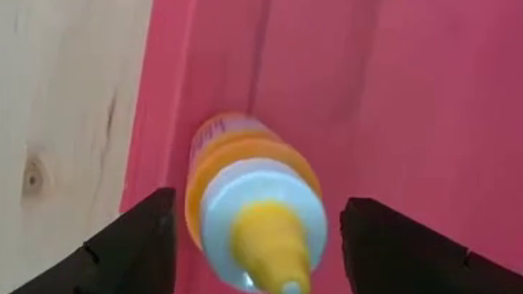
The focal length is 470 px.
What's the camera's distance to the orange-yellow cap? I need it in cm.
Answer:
around 8.8 centimetres
